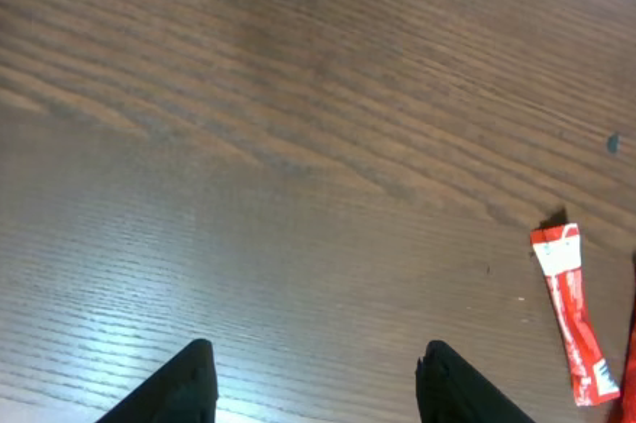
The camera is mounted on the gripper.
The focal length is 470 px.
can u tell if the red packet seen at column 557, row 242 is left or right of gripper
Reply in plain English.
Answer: Right.
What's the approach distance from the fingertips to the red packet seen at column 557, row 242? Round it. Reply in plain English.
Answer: 9 inches along the approach axis.
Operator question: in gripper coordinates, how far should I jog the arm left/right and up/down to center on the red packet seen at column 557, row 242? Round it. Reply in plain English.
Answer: Move 7 inches to the right and 4 inches down.
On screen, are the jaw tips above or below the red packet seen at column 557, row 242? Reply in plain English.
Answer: In the 2D image, the jaw tips are below the red packet seen at column 557, row 242.
